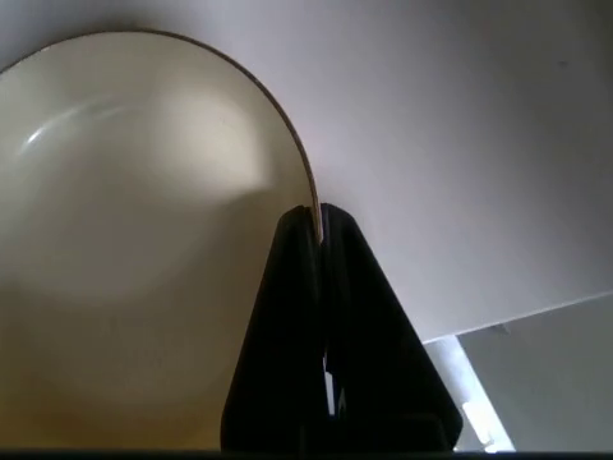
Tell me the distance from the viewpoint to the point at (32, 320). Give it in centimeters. Roughly 15.9 cm from the viewpoint.
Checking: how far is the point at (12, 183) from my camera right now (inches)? The camera is 6.2 in from the point at (12, 183).
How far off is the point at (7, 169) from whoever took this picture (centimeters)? The point at (7, 169) sits about 15.6 cm away.
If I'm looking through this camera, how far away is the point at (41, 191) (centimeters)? 16.2 cm or so.
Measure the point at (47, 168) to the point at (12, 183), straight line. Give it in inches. Looks like 0.6 in.
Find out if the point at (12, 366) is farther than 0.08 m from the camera Yes.
